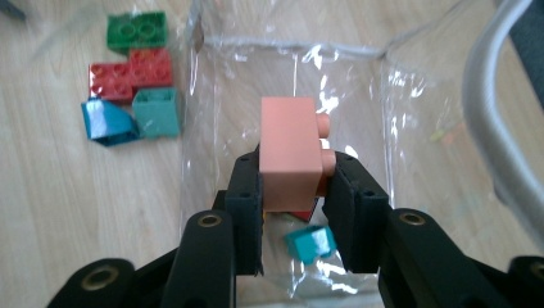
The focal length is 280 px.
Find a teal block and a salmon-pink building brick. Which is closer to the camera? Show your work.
Teal block: pixel (157, 112), depth: about 21.9 cm
Salmon-pink building brick: pixel (290, 153), depth: about 8.8 cm
Comparison: 8.8 < 21.9
Closer: salmon-pink building brick
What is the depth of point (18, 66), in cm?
23.1
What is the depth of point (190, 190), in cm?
24.0
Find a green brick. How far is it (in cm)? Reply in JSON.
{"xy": [136, 31], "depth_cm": 23.1}
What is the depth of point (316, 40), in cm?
28.5
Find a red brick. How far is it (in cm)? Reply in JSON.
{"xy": [135, 72], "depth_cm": 22.5}
